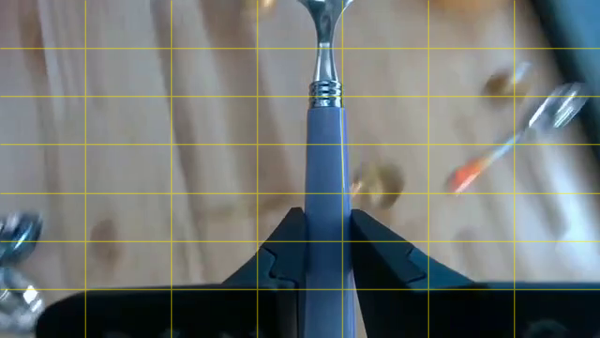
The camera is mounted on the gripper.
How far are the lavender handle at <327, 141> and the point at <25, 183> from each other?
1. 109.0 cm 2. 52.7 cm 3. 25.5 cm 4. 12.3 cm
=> 3
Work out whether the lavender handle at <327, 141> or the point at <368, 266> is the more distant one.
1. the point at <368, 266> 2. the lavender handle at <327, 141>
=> 2
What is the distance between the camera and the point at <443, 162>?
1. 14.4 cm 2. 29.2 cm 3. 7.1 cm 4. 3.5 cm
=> 2
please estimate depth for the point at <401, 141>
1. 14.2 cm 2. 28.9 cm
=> 2
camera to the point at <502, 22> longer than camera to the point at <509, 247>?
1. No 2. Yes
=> 2
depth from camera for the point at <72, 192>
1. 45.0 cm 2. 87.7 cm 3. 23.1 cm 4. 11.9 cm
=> 3
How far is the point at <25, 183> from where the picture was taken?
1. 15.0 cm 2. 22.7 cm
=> 2
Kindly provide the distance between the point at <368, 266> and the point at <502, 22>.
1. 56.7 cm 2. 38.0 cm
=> 2
